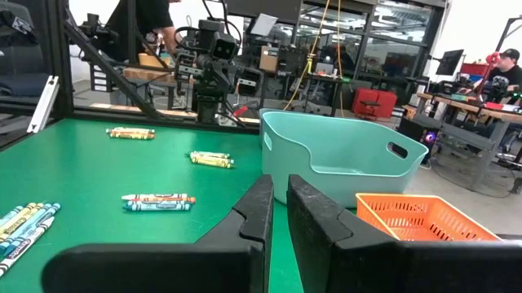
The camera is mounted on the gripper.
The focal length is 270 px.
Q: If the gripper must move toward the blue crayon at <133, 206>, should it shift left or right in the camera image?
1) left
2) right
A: 1
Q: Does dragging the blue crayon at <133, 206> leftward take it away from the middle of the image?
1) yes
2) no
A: 1
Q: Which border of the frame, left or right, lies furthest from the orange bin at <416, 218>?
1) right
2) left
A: 2
